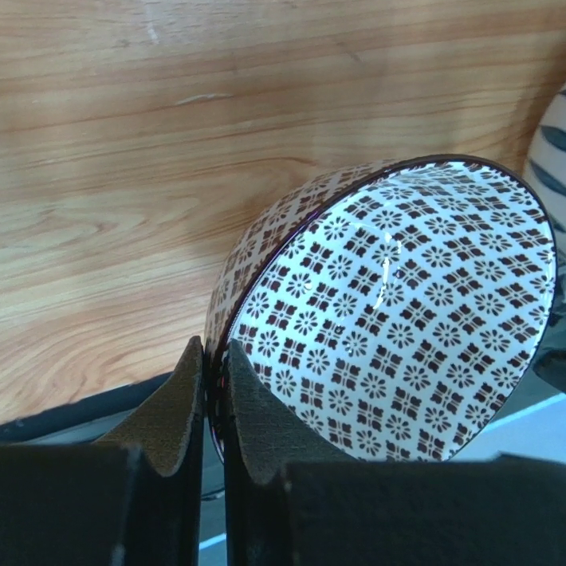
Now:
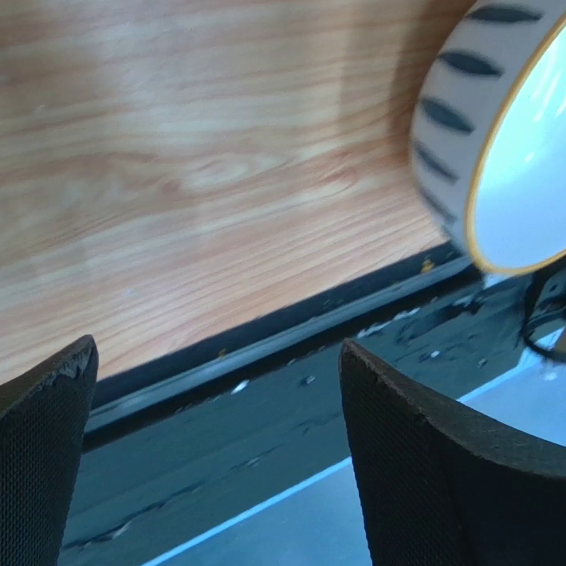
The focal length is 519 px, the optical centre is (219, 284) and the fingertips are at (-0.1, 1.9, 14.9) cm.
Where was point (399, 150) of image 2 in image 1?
[514, 169]
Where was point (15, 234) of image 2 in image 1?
[204, 218]
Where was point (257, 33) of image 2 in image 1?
[416, 67]
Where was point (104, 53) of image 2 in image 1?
[301, 79]
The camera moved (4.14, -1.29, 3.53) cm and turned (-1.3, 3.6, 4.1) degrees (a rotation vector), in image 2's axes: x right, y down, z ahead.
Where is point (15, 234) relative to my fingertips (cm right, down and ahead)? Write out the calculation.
Same point in image 1: (204, 218)
Lens distortion: small
Corrected for the turn = (204, 218) rotated by (1.3, -3.6, -4.1) degrees = (166, 208)
Disparity in x = 166 − 15 = 151 px
Pixels from centre = 166 − 219 = -53 px
Depth = (focal length × move right − pixels from centre × move ahead) / disparity = (519 × 4.14 − (-53) × 3.53) / 151 = (2148.66 − (-187.09)) / 151 = 2335.75 / 151 = 15.5 cm
Right of the camera = (x − centre x) × depth / focal length = (15 − 219) × 15.5 / 519 = -6.1 cm
Down from the camera = (y − centre y) × depth / focal length = (234 − 284) × 15.5 / 519 = -1.5 cm
Offset = (right, down, depth) − fingertips = (-6.1, -1.5, 15.5) − (-0.1, 1.9, 14.9) = (-6.0, -3.4, 0.6) cm
Would closing now pinch that exact spot? no
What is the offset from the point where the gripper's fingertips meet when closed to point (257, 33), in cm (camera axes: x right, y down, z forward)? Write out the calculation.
Same point in image 1: (416, 67)
Lens distortion: small
Corrected for the turn = (416, 67) rotated by (1.3, -3.6, -4.1) degrees = (365, 45)
Disparity in x = 365 − 257 = 108 px
Pixels from centre = 365 − 219 = 146 px
Depth = (focal length × move right − pixels from centre × move ahead) / disparity = (519 × 4.14 − 146 × 3.53) / 108 = (2148.66 − 515.38) / 108 = 1633.28 / 108 = 15.1 cm
Right of the camera = (x − centre x) × depth / focal length = (257 − 219) × 15.1 / 519 = 1.1 cm
Down from the camera = (y − centre y) × depth / focal length = (33 − 284) × 15.1 / 519 = -7.3 cm
Offset = (right, down, depth) − fingertips = (1.1, -7.3, 15.1) − (-0.1, 1.9, 14.9) = (1.2, -9.2, 0.2) cm
Would closing now pinch that exact spot? no
